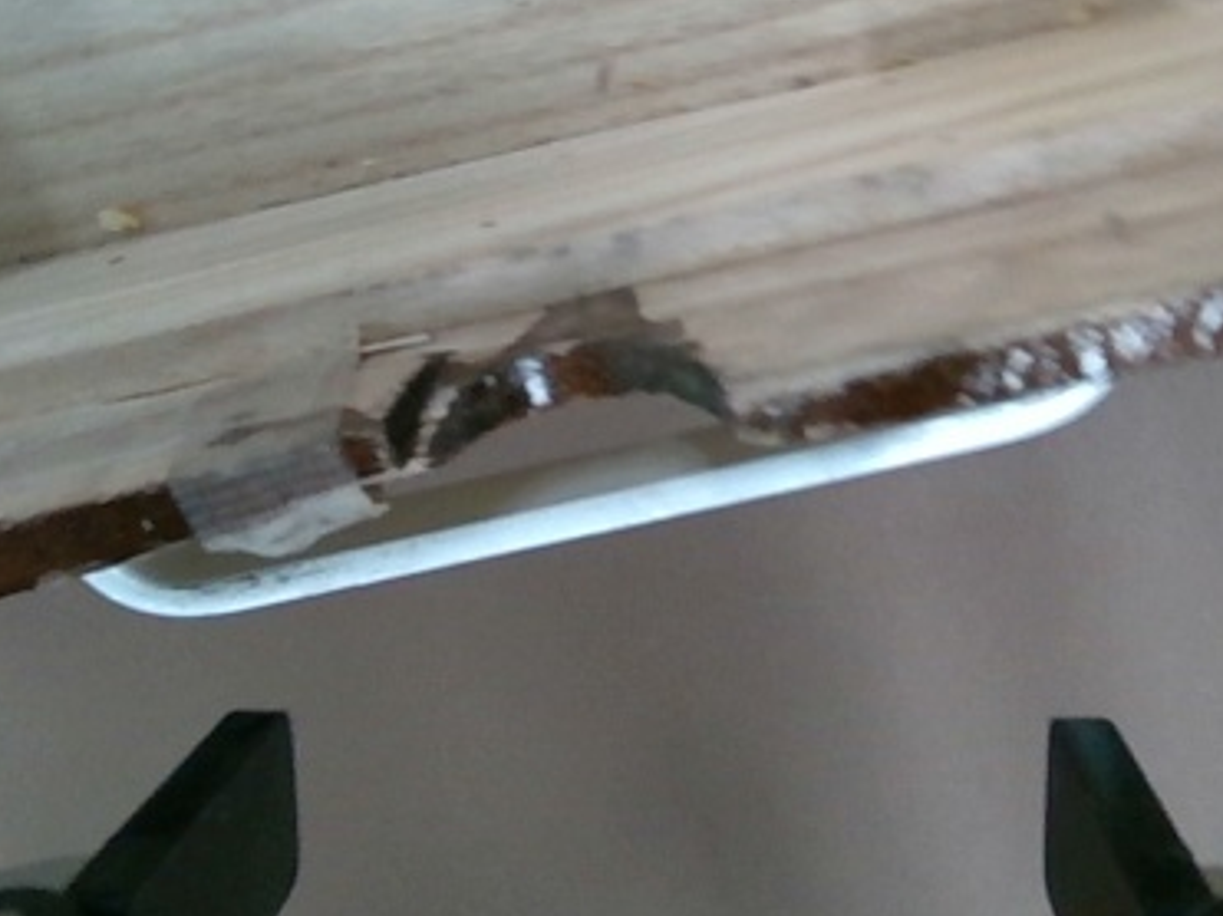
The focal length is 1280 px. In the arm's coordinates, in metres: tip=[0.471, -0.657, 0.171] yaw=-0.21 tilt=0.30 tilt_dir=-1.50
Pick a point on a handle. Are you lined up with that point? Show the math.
Handle: pixel (690, 476)
Spot straight below the gripper: (647, 296)
Error right in the image ≈ 0.006 m
Error up in the image ≈ 0.022 m (as if seen from straight overhead; perspective puts the point's pixel below the landing spot)
Image right, in the arm's axes = (cos(yaw), sin(yaw)) = (cos(-0.21), sin(-0.21)) = (0.978, -0.208)
Image up, in the arm's axes = (-sin(yaw), cos(yaw)) = (0.208, 0.978)
Move = error right × image right + error up × image up = 0.006 × (0.978, -0.208) + 0.022 × (0.208, 0.978) = (0.010, 0.020) m
New position = tip + move = (0.471, -0.657) + (0.010, 0.020) = (0.481, -0.637) m
Distance to move = √(0.010² + 0.020²) = 0.022 m
Lined up (within 0.02 m)? 0.022 ≥ 0.02, so no
